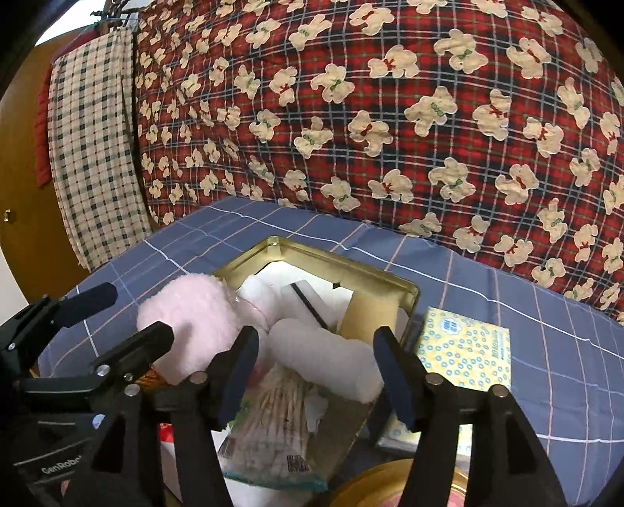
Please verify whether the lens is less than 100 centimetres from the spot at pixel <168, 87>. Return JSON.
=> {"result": true}
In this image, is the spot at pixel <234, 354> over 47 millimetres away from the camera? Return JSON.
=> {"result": true}
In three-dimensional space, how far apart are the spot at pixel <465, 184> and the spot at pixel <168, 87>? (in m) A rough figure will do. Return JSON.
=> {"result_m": 0.85}
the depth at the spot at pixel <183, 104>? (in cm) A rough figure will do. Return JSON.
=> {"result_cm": 48}
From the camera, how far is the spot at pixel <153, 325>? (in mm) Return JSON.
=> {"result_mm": 103}
